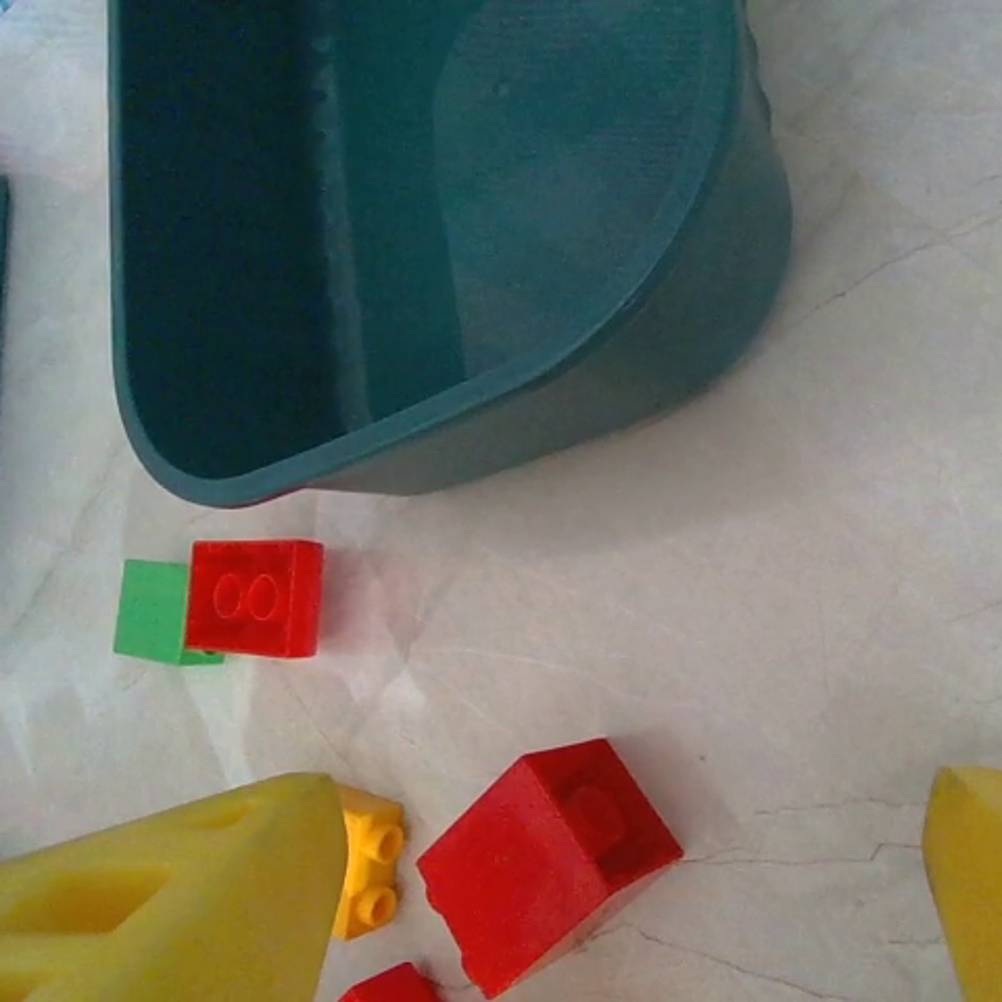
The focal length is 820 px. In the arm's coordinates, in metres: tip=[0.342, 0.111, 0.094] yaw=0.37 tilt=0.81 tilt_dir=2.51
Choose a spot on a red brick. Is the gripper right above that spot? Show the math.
Red brick: pixel (552, 856)
Spot straight below the gripper: (836, 748)
Error right in the picture ≈ -0.047 m
Error up in the picture ≈ -0.019 m
Picture right, in the arm's axes = (cos(yaw), sin(yaw)) = (cos(0.37), sin(0.37)) = (0.932, 0.362)
Picture up, in the arm's axes = (-sin(yaw), cos(yaw)) = (-0.362, 0.932)
Move = error right × picture right + error up × picture up = -0.047 × (0.932, 0.362) + (-0.019) × (-0.362, 0.932) = (-0.037, -0.035) m
Target = tip + move = (0.342, 0.111) + (-0.037, -0.035) = (0.305, 0.076) m
Length of the move = √((-0.037)² + (-0.035)²) = 0.051 m
Lined up (within 0.02 m)? 0.051 ≥ 0.02, so no
